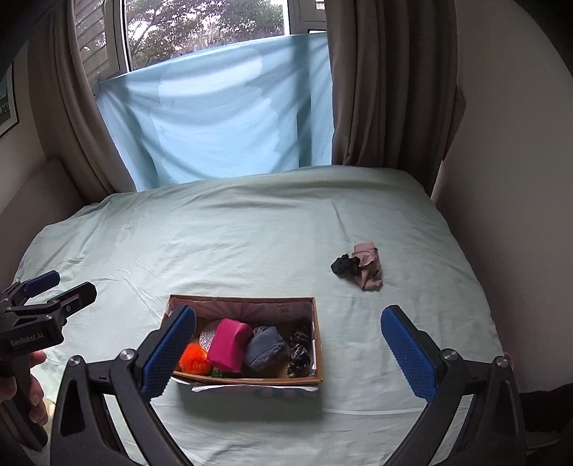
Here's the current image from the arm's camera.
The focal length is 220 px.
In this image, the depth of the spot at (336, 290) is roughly 48.1 cm.
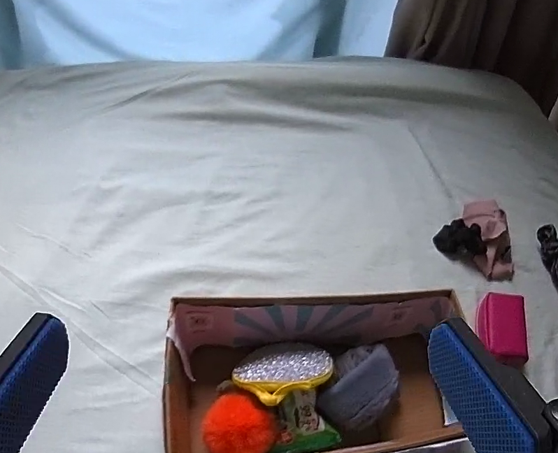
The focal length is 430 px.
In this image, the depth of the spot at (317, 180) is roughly 67.8 cm.
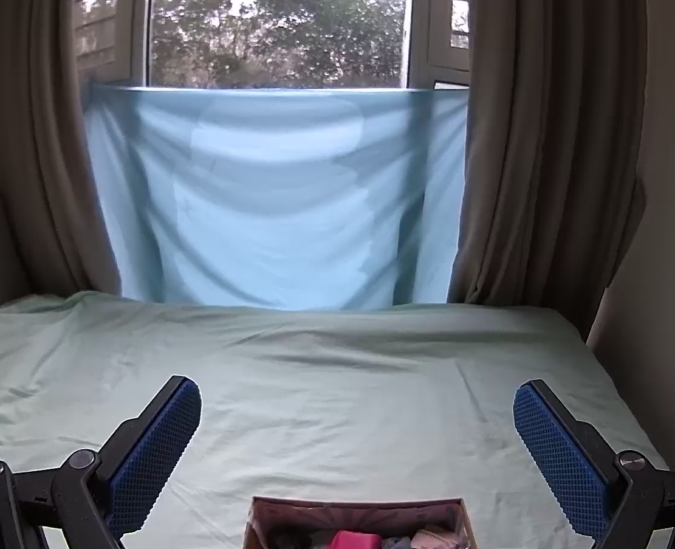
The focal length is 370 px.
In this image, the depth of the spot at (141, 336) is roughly 91.9 cm.
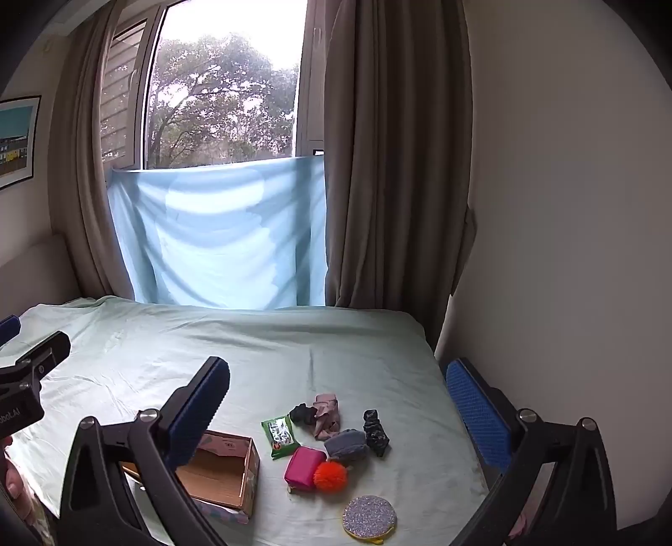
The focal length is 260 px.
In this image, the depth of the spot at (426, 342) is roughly 81.6 cm.
